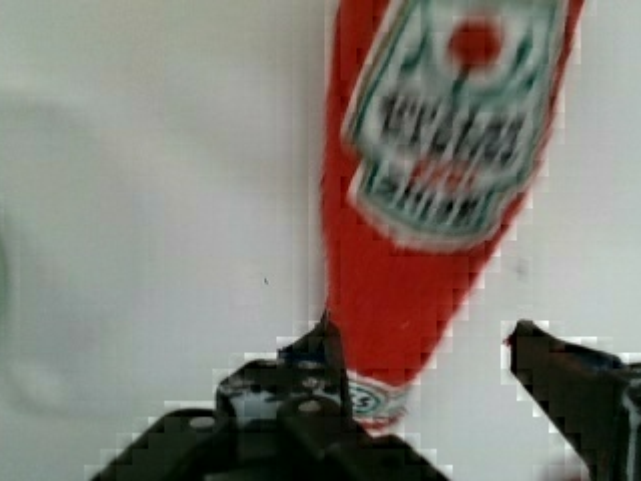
Next, the distance between point x=407, y=427 and the ketchup @ x=397, y=301. In cm, please.
7.3
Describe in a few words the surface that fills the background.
A plain white surface
Which of point x=587, y=337 and the ketchup @ x=397, y=301 is the camera farther from?
point x=587, y=337
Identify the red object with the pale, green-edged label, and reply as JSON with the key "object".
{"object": "ketchup bottle"}
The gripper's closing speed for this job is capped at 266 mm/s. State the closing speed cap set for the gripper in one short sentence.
The gripper's closing speed is capped at 266 mm/s.
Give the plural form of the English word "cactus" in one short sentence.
The plural of "cactus" is "cacti" or "cactuses".
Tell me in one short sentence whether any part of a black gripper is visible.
Yes, black gripper parts are visible along the bottom of the photo.
